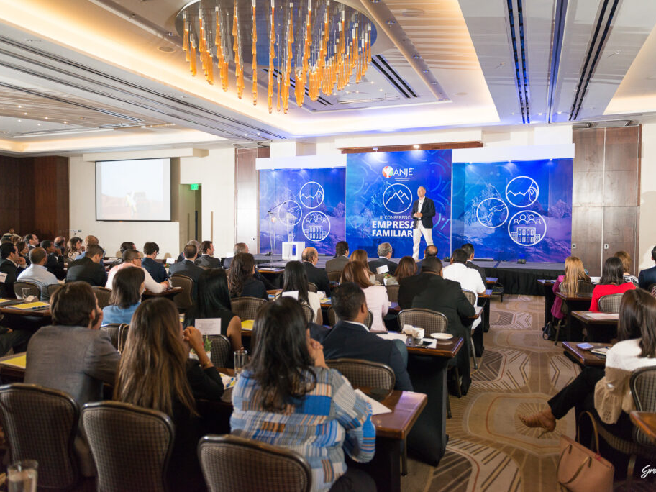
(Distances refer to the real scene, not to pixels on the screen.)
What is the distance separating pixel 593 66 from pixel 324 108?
5.88 metres

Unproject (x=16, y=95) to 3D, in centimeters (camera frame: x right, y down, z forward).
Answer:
(-602, -292, 985)

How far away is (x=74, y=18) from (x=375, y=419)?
22.1 ft

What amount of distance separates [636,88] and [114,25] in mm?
8929

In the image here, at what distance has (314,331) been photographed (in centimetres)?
304

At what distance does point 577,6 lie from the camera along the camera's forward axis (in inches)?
199

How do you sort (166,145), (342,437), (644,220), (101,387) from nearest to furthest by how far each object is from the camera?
1. (342,437)
2. (101,387)
3. (644,220)
4. (166,145)

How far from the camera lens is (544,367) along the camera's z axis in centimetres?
550

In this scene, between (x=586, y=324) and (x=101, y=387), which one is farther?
(x=586, y=324)

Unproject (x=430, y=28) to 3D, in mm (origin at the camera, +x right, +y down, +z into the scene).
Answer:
(1332, -2824, 6448)

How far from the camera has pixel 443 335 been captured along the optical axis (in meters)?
3.71

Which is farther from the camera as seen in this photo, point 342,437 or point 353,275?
point 353,275

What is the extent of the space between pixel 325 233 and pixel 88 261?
25.8 feet

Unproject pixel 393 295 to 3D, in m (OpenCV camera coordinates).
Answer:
(0.77, 0.57, 5.79)

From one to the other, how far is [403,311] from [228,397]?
6.74 feet

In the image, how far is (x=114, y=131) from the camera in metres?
14.7

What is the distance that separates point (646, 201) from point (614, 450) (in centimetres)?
996

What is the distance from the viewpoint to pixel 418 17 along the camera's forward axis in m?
6.04

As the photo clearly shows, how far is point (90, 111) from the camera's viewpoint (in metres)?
11.3

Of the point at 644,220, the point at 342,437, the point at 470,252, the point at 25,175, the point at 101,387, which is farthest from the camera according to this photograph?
the point at 25,175

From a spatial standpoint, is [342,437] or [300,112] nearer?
[342,437]

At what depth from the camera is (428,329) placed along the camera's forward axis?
4.08 m

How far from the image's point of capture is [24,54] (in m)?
6.96
